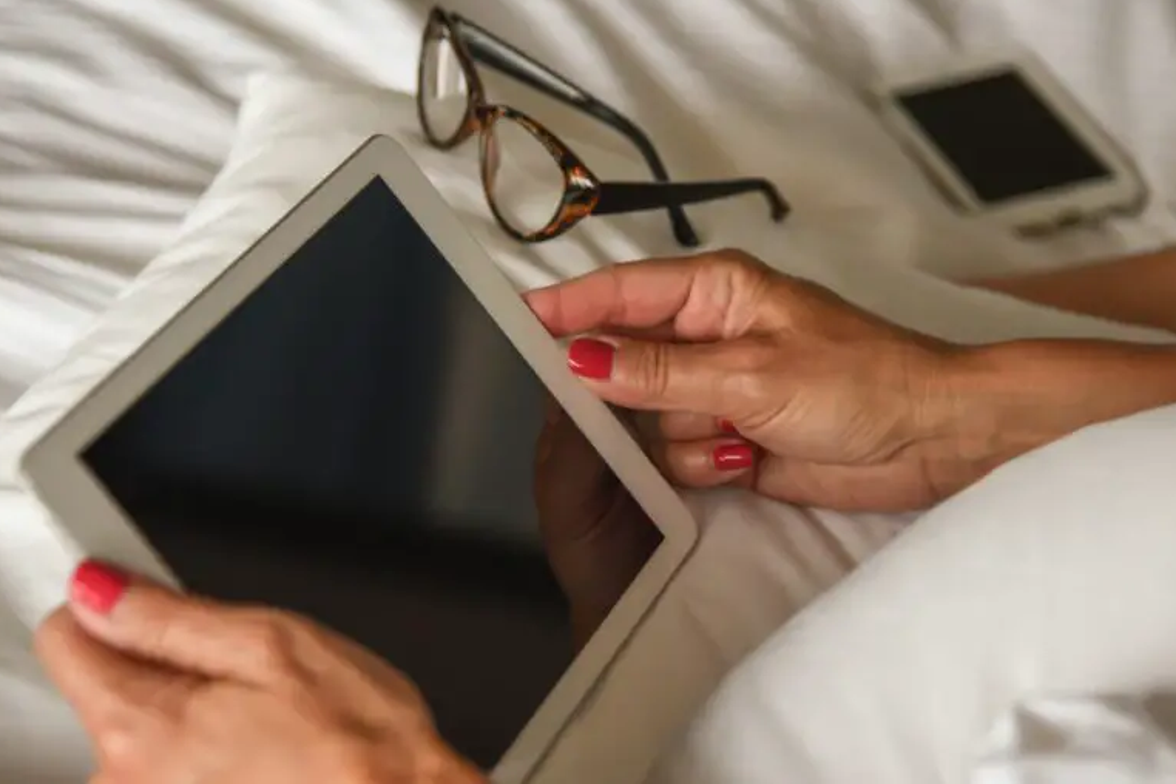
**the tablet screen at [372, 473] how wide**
16 centimetres

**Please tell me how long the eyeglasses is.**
16 centimetres

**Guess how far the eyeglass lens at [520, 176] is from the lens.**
78 centimetres

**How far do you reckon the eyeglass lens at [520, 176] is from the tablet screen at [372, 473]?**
20 centimetres

